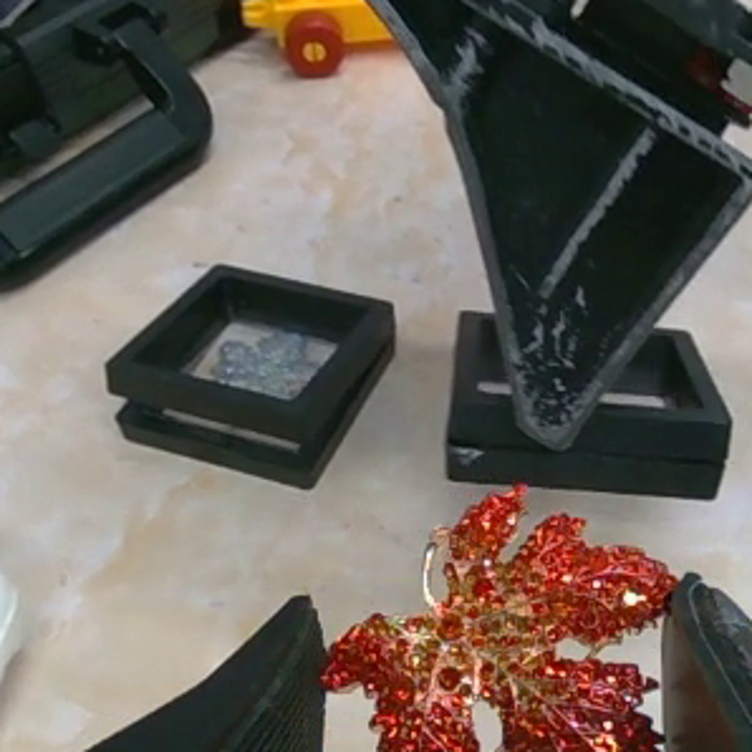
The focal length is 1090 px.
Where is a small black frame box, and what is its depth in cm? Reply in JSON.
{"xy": [198, 412], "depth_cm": 33.2}
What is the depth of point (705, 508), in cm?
33.5
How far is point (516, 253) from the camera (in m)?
0.238
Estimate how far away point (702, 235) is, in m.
0.220
